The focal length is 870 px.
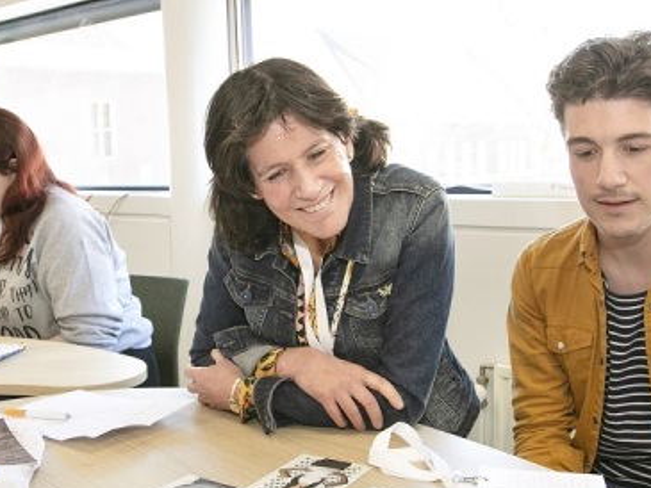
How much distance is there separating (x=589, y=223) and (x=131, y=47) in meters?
3.18

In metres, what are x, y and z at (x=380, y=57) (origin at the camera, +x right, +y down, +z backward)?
(0.20, -0.72, -3.43)

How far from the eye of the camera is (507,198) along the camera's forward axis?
2892mm

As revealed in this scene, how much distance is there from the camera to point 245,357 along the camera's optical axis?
1.63 metres

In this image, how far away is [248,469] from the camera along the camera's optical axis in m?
1.32

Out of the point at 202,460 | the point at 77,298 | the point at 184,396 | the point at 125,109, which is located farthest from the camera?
the point at 125,109

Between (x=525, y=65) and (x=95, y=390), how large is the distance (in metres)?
1.86

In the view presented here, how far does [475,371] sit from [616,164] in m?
1.57

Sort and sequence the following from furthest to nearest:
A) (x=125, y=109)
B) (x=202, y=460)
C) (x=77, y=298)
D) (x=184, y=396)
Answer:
(x=125, y=109) → (x=77, y=298) → (x=184, y=396) → (x=202, y=460)

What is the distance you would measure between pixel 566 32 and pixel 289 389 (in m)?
1.92

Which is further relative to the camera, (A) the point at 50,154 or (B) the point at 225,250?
(A) the point at 50,154

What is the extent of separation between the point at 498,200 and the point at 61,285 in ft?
4.67

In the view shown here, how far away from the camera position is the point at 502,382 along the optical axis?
8.96 feet

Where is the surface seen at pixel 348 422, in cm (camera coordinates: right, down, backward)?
(4, 31, -149)

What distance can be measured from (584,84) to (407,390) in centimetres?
62

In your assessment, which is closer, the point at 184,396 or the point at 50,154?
the point at 184,396

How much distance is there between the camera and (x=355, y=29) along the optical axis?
3.52 m

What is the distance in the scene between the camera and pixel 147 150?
4.33 meters

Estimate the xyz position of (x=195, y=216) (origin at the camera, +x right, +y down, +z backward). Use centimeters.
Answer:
(-55, -11, -360)

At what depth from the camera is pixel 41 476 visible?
1.31 metres

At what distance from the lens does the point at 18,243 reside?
2.69 m

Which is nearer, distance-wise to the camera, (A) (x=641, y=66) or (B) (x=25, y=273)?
(A) (x=641, y=66)

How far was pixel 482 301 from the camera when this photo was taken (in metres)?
2.96
